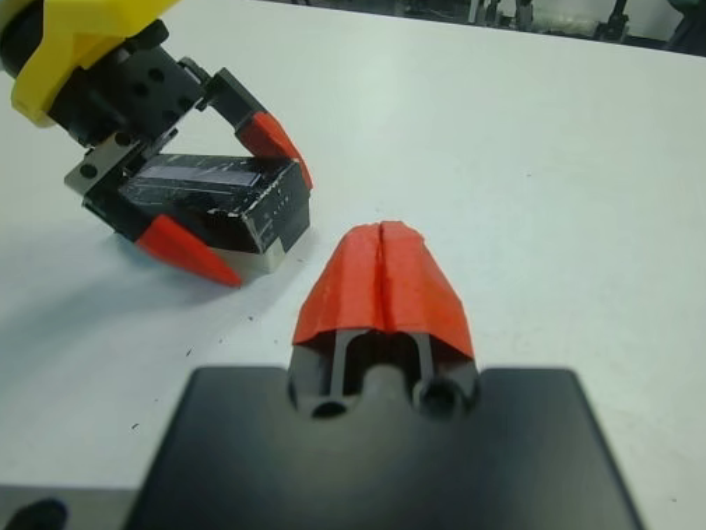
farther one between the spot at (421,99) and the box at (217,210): the spot at (421,99)
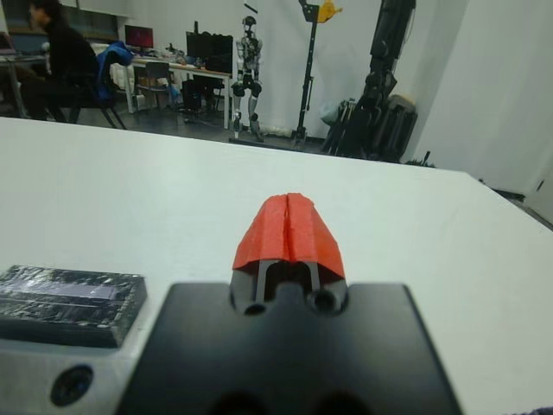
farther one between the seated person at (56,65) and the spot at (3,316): the seated person at (56,65)
